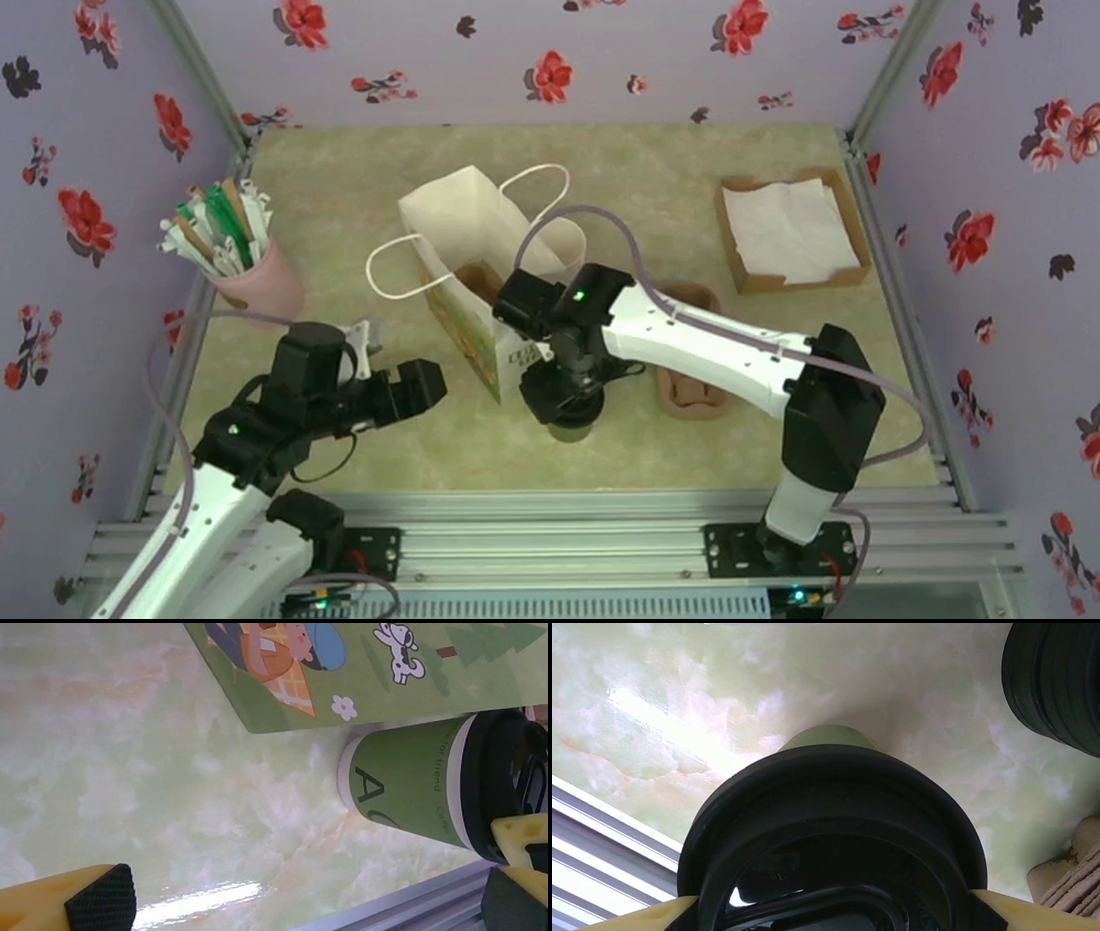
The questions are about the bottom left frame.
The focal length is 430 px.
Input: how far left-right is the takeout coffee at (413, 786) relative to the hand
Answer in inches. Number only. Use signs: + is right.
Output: 2.3
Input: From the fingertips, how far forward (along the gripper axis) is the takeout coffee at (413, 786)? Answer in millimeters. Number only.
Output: 131
